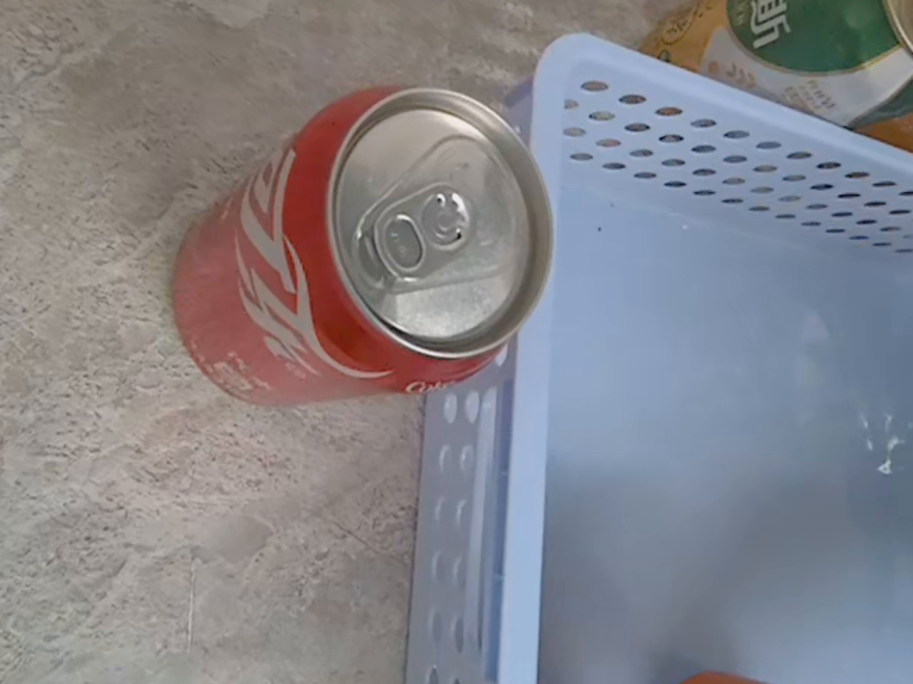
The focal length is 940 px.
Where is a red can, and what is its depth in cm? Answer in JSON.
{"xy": [363, 272], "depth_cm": 18.6}
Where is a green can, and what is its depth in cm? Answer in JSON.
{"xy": [849, 27], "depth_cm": 29.1}
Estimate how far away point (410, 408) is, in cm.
30.4
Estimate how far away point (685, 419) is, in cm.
35.6
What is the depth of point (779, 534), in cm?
37.0
